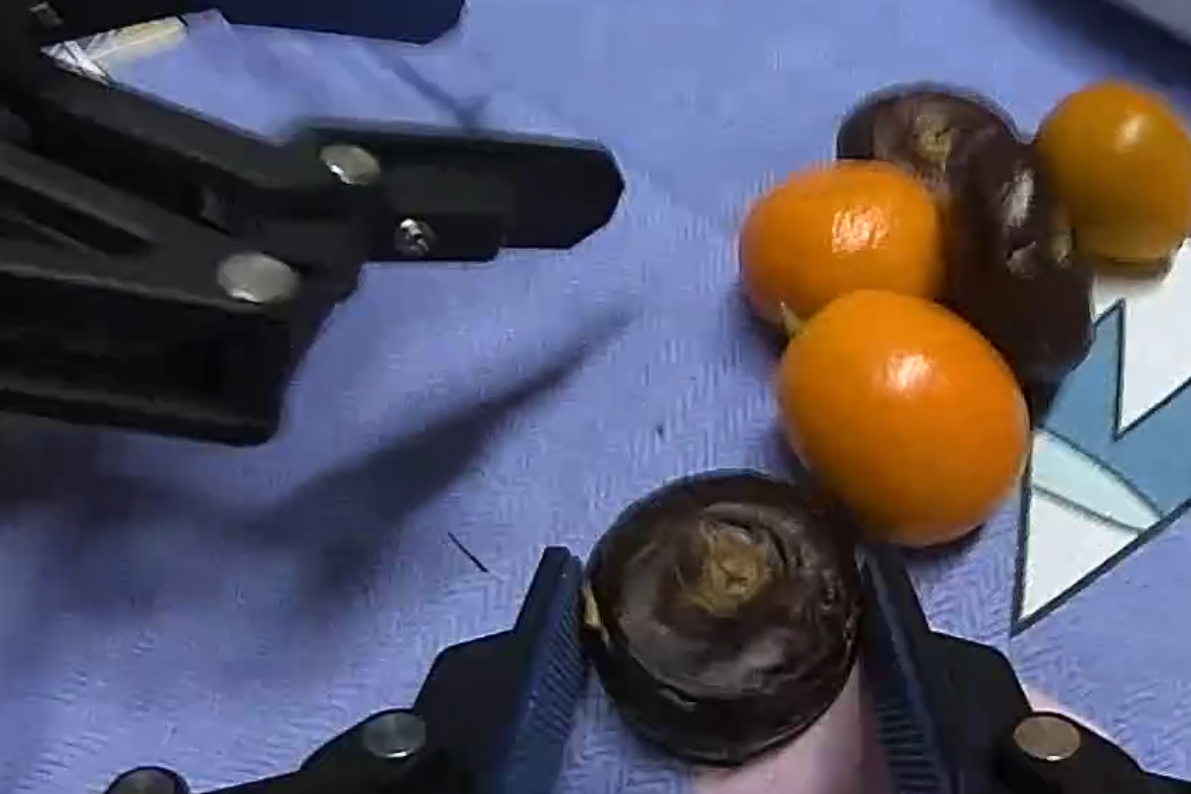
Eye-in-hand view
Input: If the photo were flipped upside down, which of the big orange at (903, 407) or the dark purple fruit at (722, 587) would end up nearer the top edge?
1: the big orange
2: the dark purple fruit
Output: 2
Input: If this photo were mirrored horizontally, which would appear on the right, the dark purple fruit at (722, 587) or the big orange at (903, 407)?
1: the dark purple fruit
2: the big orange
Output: 1
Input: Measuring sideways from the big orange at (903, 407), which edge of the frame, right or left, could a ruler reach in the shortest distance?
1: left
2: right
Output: 2
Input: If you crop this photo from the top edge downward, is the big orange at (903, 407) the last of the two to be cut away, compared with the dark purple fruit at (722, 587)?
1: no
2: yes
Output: 1
